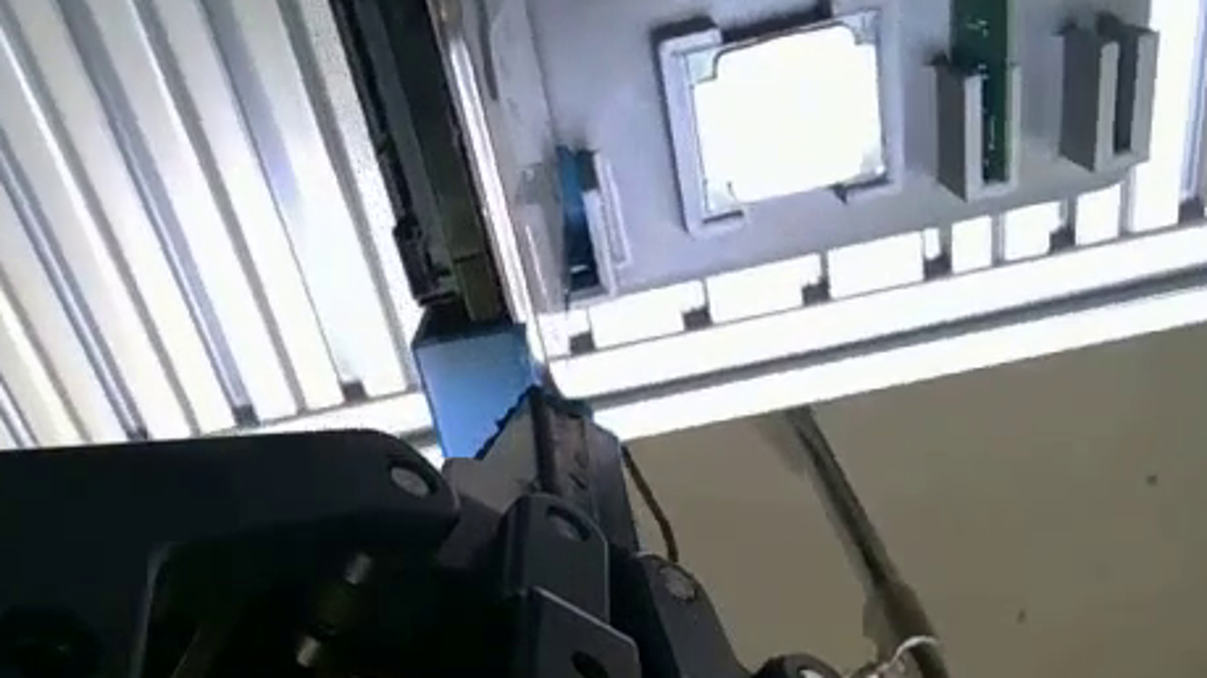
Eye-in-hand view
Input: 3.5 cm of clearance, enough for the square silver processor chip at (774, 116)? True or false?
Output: False.
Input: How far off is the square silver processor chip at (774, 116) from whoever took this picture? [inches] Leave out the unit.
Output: 11.5
